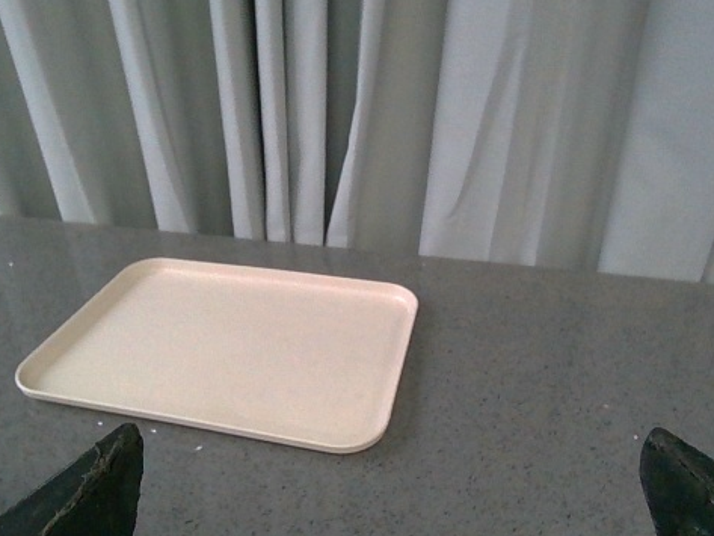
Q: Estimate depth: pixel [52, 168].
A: Roughly 717 millimeters from the viewpoint.
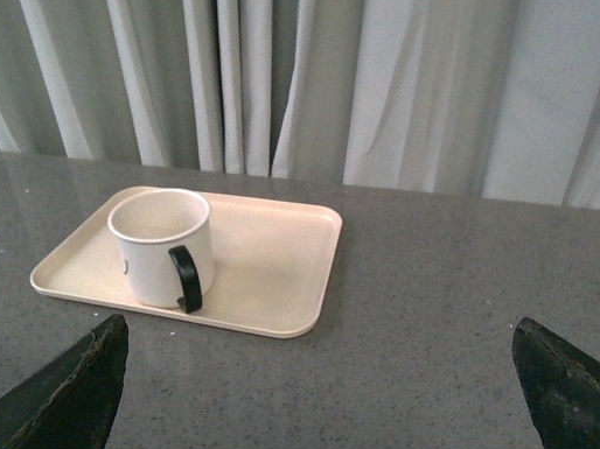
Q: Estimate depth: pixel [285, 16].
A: Roughly 570 millimeters from the viewpoint.
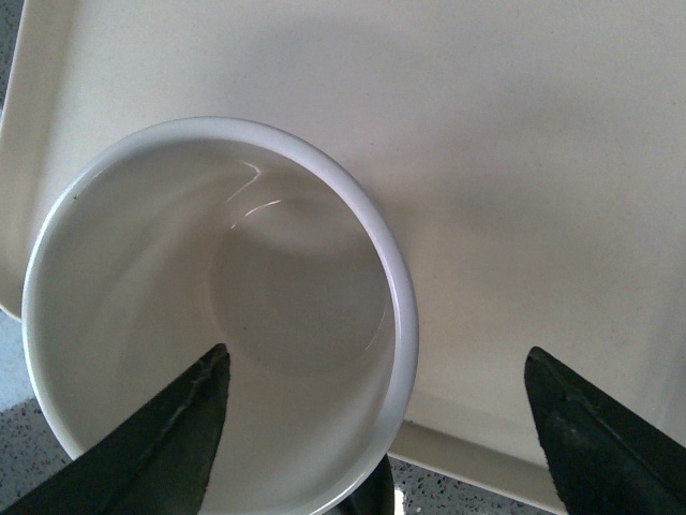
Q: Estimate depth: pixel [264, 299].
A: Roughly 180 millimeters from the viewpoint.
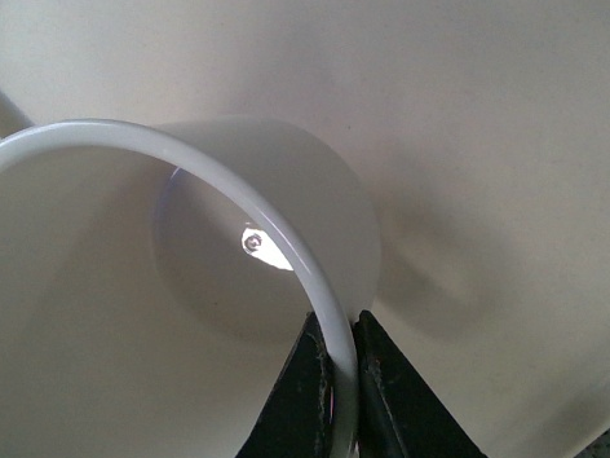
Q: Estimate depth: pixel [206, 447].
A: Roughly 134 millimeters from the viewpoint.
